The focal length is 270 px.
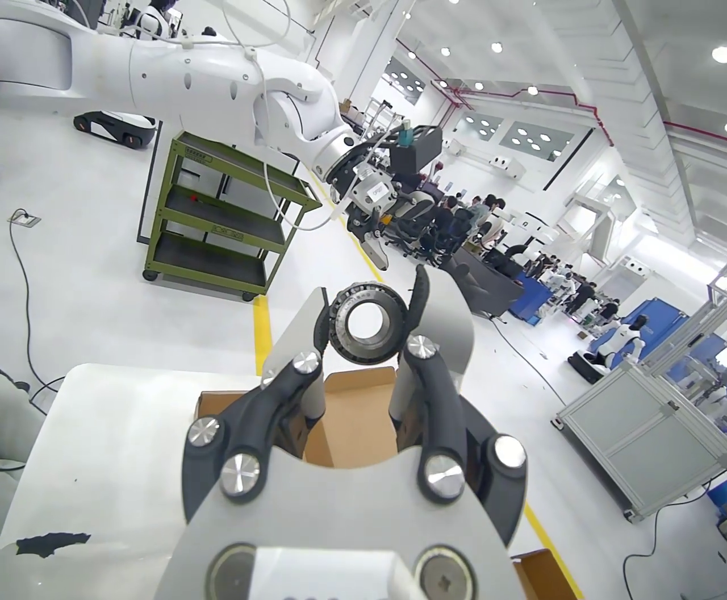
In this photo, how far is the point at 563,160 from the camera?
18.185 feet

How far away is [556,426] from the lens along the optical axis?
2180 mm

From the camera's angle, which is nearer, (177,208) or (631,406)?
(177,208)

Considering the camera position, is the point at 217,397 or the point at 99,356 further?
the point at 99,356

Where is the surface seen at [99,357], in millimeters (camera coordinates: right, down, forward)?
(-980, 268, 1002)

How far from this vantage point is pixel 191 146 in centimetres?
108.8

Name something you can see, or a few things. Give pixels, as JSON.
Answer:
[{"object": "metal ring", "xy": [370, 352]}]

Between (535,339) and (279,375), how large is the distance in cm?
445.1

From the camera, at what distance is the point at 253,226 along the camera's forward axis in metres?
1.482

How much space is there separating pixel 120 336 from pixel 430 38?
25.739 ft

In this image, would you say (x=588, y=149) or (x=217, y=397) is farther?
(x=588, y=149)

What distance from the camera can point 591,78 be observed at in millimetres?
3727

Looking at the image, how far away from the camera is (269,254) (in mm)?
1915

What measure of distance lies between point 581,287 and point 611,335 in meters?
1.949

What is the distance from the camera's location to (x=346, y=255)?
9.431 ft

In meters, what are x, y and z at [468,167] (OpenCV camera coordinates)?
(2.932, -3.090, 6.828)

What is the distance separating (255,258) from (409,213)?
156.7 centimetres

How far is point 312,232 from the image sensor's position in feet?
9.437
